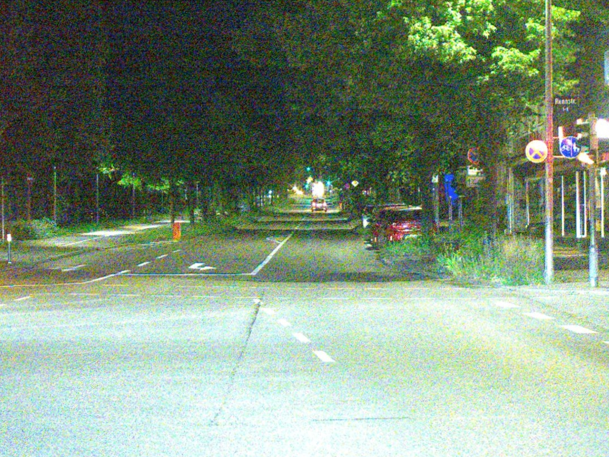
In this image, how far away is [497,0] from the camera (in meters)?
38.6

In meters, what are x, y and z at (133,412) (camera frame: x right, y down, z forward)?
(-1.24, 1.32, 13.97)

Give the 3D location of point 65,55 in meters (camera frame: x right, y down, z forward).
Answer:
(-8.45, -6.08, 68.15)

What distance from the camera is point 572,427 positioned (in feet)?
43.9

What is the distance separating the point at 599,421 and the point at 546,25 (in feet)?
86.2

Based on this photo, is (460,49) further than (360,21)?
No

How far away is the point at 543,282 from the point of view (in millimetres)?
36776

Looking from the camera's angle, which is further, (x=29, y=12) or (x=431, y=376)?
(x=29, y=12)

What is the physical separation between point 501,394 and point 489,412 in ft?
4.52

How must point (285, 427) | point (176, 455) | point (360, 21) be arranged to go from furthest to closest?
point (360, 21) > point (285, 427) > point (176, 455)

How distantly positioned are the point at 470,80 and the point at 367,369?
23174mm

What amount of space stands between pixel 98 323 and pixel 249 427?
11.4m

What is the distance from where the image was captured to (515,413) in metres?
14.3

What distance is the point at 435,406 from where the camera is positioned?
14755mm

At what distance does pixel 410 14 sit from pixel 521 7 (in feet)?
8.20

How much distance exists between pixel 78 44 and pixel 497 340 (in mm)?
51387

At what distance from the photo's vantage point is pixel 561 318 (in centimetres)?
2696

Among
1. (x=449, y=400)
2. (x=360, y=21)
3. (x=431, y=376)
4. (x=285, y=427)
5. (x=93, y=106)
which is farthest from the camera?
(x=93, y=106)

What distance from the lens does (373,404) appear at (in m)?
14.6

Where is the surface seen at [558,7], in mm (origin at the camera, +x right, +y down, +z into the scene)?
(5193, -4494, 39558)

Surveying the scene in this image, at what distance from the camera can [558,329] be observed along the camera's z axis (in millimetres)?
24445

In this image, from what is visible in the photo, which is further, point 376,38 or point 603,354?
point 376,38

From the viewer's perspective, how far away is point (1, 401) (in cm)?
1460
